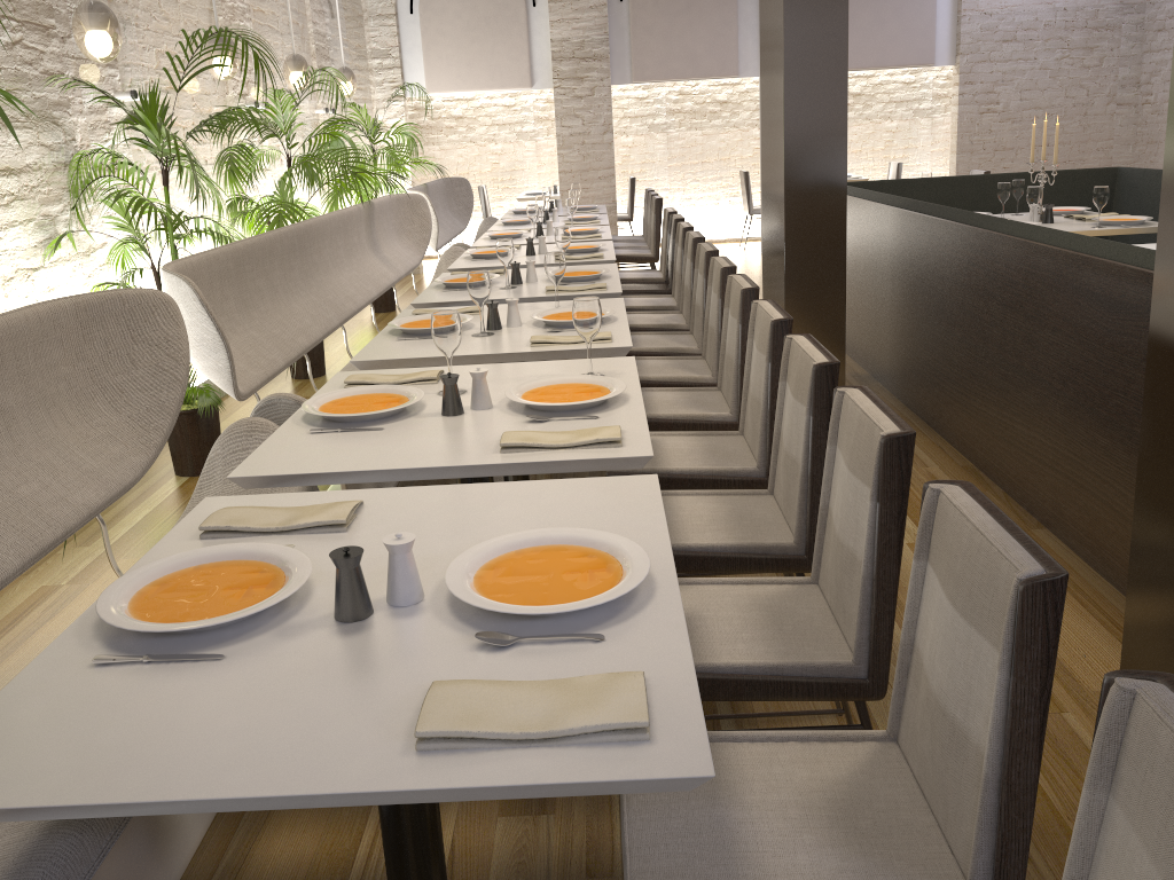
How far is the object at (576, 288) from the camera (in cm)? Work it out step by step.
Edge pixels: (545, 290), (607, 286)
Physical size ≈ 28.2 cm
Size in pixels = √((607 - 545)² + (290 - 286)²) = 62 px
Focal length ≈ 1020 px
Distance from the camera = focal length × physical size / size in pixels = 1020 × 28.2 / 62 = 463.9 cm
